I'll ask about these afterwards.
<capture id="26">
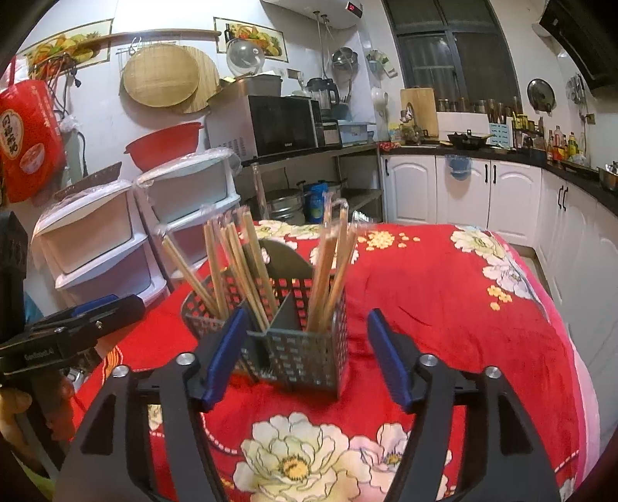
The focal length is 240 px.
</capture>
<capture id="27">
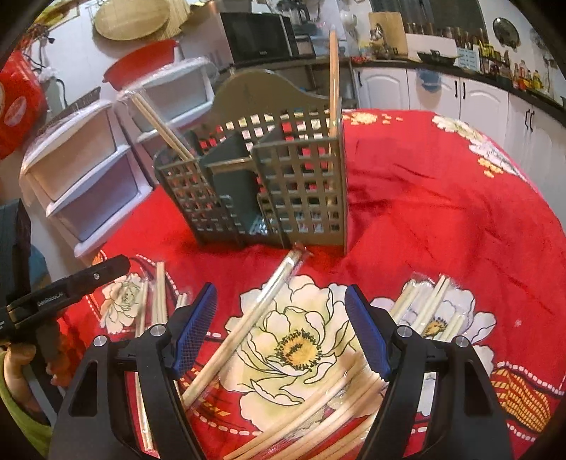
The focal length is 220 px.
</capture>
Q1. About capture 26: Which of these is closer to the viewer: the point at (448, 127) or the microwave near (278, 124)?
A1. microwave near (278, 124)

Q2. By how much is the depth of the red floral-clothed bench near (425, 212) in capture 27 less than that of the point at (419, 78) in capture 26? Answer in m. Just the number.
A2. 1.45

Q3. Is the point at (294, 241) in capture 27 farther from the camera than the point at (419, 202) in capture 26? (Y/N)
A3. N

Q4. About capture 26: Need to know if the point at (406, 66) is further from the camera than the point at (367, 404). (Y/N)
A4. Y

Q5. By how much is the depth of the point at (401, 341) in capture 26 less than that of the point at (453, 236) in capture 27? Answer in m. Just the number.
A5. 0.07

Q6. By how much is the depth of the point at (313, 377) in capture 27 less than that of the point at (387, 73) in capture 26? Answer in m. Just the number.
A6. 1.52

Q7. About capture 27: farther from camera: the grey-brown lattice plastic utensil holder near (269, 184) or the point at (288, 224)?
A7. point at (288, 224)

